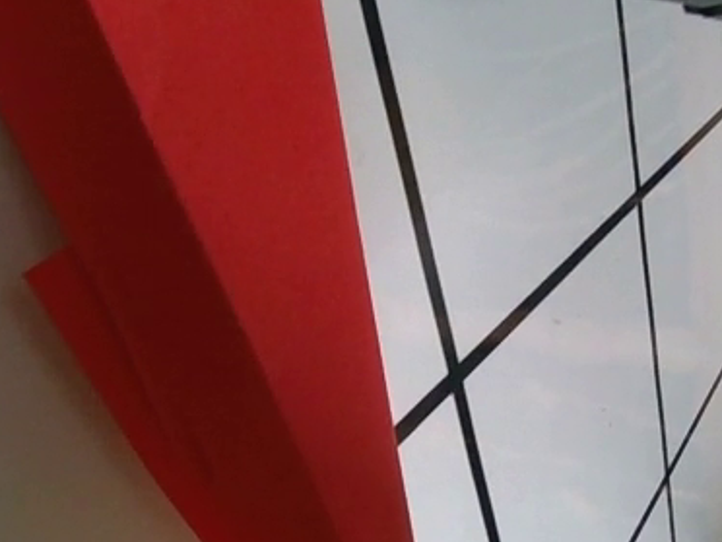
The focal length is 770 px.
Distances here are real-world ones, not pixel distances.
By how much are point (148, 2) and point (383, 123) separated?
2.08 inches

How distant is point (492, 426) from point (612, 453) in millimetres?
70

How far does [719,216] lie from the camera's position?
0.278m

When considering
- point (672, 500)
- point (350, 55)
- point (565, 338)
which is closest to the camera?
point (350, 55)

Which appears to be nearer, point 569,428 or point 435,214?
point 435,214

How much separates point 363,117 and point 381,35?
0.045 ft

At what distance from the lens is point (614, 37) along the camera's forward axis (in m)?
0.193

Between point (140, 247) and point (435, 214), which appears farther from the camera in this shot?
point (435, 214)

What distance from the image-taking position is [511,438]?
0.162 meters

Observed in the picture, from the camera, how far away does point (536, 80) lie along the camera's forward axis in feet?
0.535

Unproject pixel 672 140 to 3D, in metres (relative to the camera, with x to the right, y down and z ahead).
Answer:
(0.097, -0.041, 0.232)

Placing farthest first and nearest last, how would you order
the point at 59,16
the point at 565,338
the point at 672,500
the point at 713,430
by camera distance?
the point at 713,430, the point at 672,500, the point at 565,338, the point at 59,16

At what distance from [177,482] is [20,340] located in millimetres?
26

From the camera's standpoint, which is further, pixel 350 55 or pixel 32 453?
pixel 350 55

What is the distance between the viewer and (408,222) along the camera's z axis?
132mm

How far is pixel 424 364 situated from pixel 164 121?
0.073 meters

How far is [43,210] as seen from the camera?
0.085 meters

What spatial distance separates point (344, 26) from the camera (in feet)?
0.387

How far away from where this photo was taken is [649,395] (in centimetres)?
22.7

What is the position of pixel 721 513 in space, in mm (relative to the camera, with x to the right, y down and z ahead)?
(155, 105, 308)

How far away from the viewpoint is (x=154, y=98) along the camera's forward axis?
0.077 metres

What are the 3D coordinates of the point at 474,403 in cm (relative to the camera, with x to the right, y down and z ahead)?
(2.3, 2.6, 15.0)

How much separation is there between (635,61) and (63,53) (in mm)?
166
